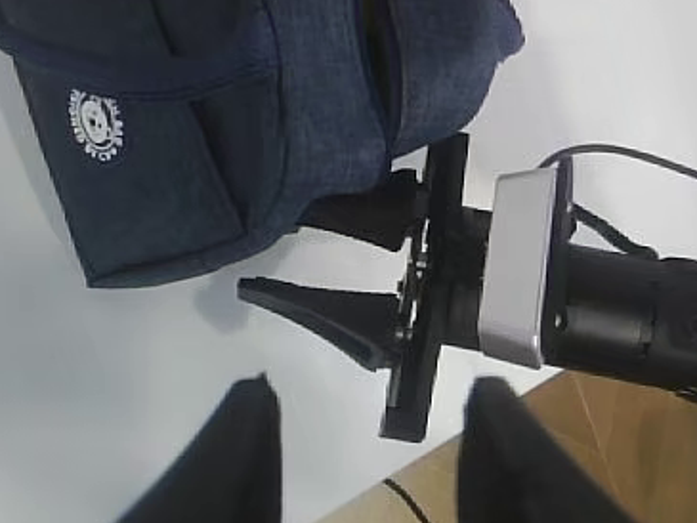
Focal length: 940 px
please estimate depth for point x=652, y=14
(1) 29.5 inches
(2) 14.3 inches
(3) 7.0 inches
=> (1) 29.5 inches
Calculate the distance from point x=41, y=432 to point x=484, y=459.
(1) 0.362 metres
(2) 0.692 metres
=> (1) 0.362 metres
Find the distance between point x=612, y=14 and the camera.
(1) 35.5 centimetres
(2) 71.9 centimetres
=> (2) 71.9 centimetres
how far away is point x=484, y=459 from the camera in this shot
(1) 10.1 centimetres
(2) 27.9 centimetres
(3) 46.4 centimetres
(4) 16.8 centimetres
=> (1) 10.1 centimetres
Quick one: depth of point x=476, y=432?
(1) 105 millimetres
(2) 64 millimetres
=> (1) 105 millimetres
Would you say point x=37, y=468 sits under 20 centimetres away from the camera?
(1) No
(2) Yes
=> (1) No
